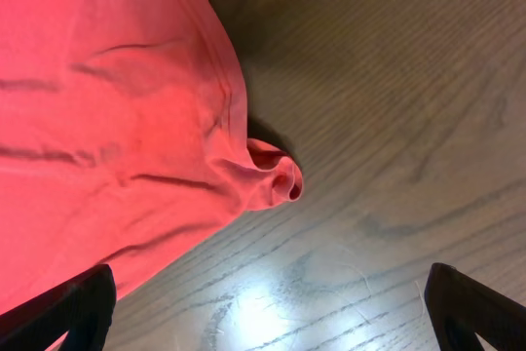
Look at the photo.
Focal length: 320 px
Straight-line distance, gripper fingertips to the red cloth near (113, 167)? Use cm. -> about 19.9 cm
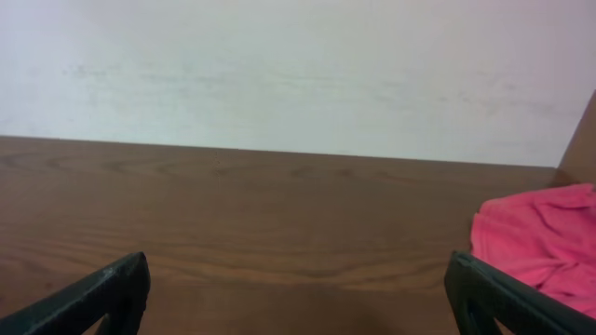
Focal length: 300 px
Straight-line distance, gripper fingertips to the red cloth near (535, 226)? Use cm. -> about 43.5 cm
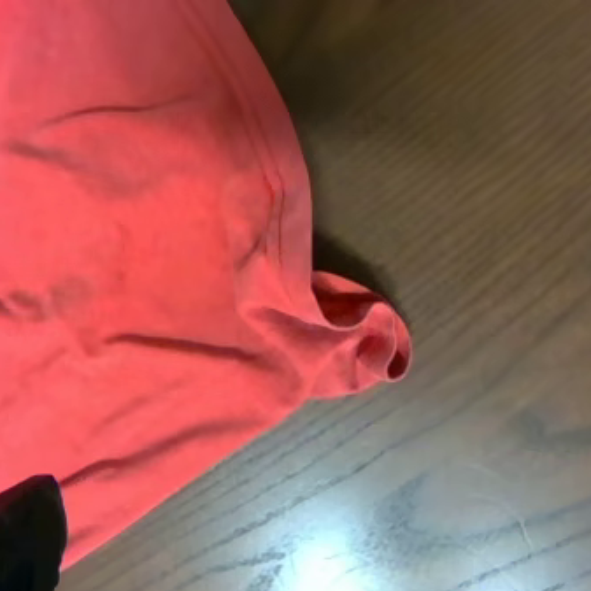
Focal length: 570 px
Straight-line distance, gripper fingertips to the red cloth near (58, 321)? Use cm. -> about 20.4 cm
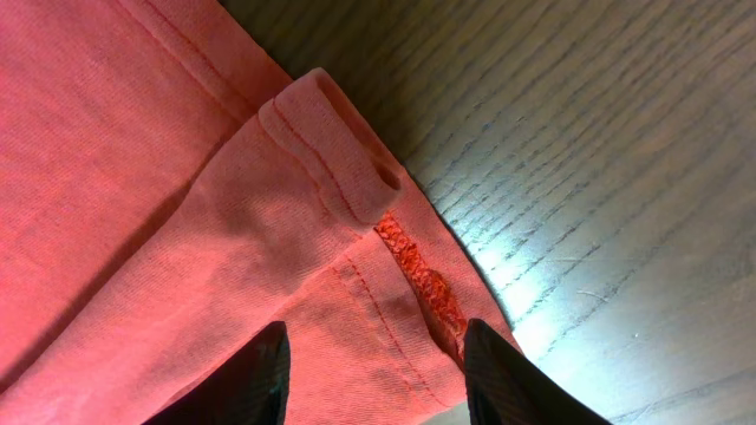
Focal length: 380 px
Straight-line distance, gripper fingertips to the red cloth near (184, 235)? Use cm. -> about 6.5 cm
